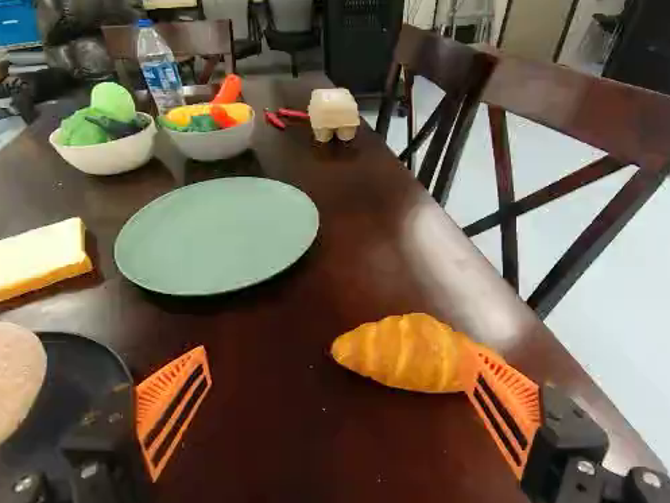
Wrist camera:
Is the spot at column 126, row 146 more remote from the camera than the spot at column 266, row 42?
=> no
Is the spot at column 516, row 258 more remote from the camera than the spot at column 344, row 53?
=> no
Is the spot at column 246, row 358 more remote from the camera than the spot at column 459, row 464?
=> yes
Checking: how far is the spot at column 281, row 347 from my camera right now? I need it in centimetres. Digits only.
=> 29.8
